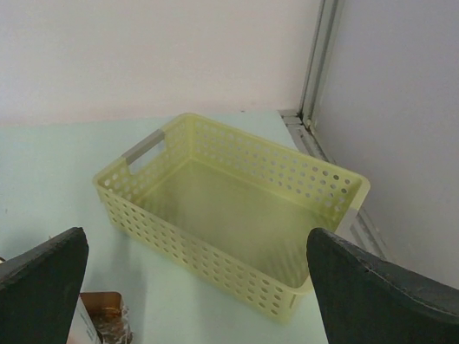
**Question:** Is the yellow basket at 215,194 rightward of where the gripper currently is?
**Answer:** Yes

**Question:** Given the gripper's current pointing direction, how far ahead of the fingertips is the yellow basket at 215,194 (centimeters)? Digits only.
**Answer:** 26.7

